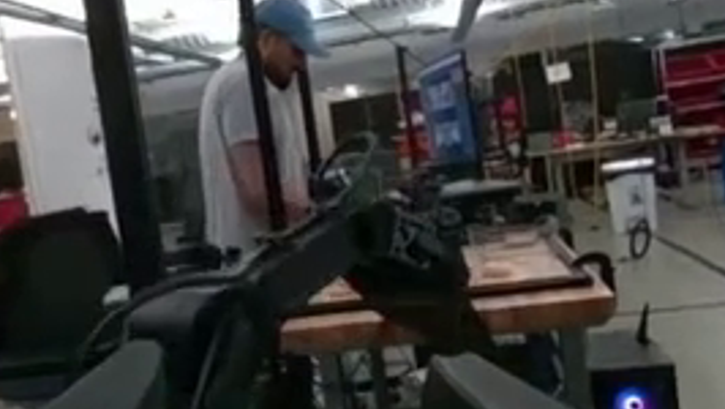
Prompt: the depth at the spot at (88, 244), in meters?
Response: From the lens, the spot at (88, 244) is about 3.53 meters away.

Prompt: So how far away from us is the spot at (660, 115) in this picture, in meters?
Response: The camera sees the spot at (660, 115) at a depth of 6.29 meters.

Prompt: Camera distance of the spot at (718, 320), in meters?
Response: The depth of the spot at (718, 320) is 4.79 meters.

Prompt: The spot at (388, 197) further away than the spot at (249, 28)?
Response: no

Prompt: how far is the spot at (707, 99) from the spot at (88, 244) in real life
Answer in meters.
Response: Taking depth into account, the spot at (88, 244) and the spot at (707, 99) are 4.45 meters apart.

